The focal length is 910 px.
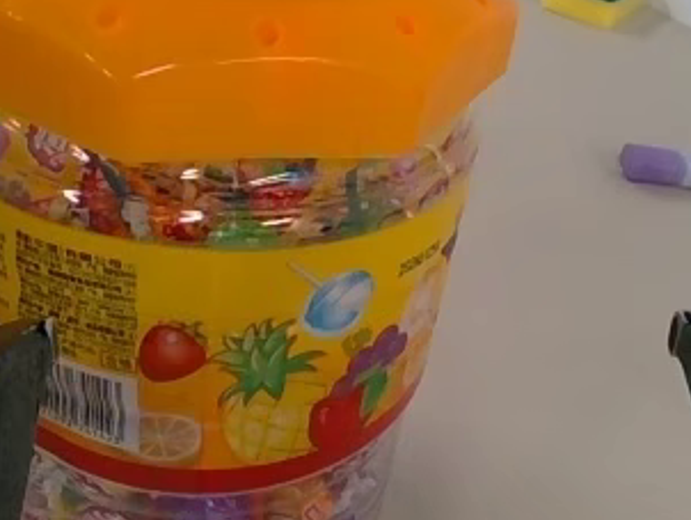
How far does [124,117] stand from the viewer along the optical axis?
0.151m

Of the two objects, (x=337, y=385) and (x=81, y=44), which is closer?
(x=81, y=44)

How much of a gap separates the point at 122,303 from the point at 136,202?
0.024 m

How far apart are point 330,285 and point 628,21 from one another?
2.115 ft

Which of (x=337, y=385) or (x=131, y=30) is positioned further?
(x=337, y=385)

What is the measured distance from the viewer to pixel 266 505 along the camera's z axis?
0.229 metres

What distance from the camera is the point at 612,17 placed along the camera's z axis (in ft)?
2.463

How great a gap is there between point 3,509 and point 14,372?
0.55 inches

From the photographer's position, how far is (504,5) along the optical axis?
183 millimetres

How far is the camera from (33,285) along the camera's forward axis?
18.2 cm

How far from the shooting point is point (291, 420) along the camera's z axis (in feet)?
0.686

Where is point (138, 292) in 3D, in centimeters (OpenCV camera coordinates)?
(-4.1, 0.6, 17.7)

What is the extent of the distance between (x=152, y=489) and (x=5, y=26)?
0.373 feet

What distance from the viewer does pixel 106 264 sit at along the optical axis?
0.174m

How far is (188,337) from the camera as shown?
0.185 metres

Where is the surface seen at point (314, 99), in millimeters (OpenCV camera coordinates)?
(-5, -28, 159)

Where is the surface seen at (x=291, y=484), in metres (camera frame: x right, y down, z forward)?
(-0.014, 0.056, 0.226)

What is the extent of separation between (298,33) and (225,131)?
0.021 meters

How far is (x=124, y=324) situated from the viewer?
182 millimetres

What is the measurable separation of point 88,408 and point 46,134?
6.6cm
